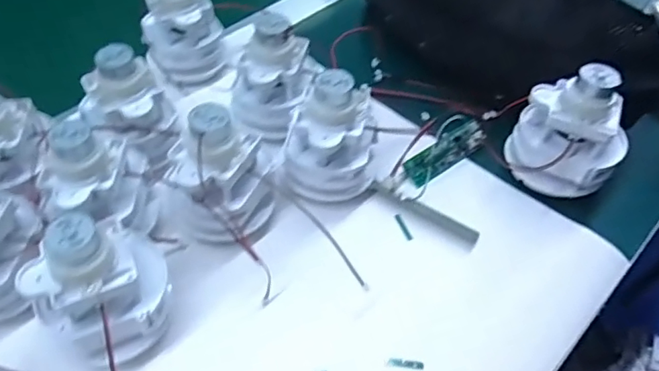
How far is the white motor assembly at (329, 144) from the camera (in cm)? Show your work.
Edge pixels: (329, 68), (329, 202)
Actual size: about 8.9 cm
Size in pixels = 202 - 68 = 134 px
Focal length: about 530 px
Depth = focal length * actual size / size in pixels = 530 * 8.9 / 134 = 35.2 cm
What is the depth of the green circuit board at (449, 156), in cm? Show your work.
Edge pixels: (406, 178), (481, 122)
Actual size: about 7.0 cm
Size in pixels = sqrt((481 - 406)^2 + (178 - 122)^2) = 94 px
Depth = focal length * actual size / size in pixels = 530 * 7.0 / 94 = 39.5 cm
